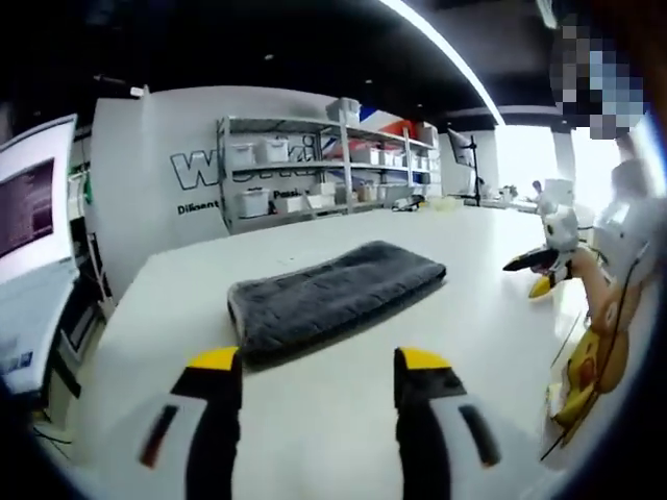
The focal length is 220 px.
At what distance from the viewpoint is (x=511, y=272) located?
1.213 feet

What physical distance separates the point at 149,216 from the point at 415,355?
10.055 feet

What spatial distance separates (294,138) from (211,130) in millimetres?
1305

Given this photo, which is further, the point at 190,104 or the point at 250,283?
the point at 190,104

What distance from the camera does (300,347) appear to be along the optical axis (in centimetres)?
24.8

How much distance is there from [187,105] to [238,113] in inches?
32.26

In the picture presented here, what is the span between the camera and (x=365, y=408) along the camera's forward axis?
15.5 centimetres

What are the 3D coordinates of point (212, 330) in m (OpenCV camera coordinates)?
(-0.176, 0.122, 0.280)

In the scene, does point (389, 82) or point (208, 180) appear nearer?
point (208, 180)

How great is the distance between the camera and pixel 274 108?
2.90m

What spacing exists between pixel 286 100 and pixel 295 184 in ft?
5.19

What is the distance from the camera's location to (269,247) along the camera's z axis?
753mm

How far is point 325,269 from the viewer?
1.281 feet

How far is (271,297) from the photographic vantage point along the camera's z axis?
0.925 ft

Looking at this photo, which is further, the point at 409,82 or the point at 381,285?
the point at 409,82

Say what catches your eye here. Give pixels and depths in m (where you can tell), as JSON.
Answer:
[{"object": "dark grey towel", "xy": [336, 295], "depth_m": 0.297}, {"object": "white tabletop", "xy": [344, 438]}]

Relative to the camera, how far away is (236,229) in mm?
2316

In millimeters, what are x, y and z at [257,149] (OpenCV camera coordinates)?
(-919, -1301, 2528)
